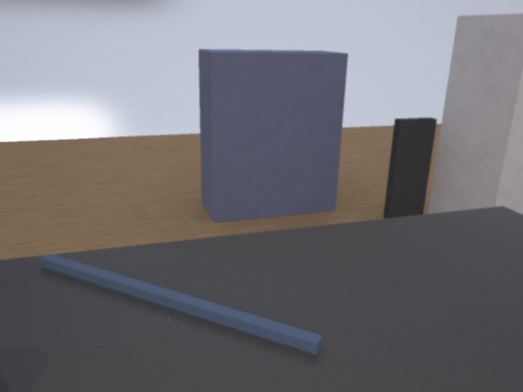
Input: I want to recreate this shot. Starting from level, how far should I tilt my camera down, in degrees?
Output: 19°
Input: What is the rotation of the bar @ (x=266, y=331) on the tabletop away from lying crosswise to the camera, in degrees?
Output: 26°
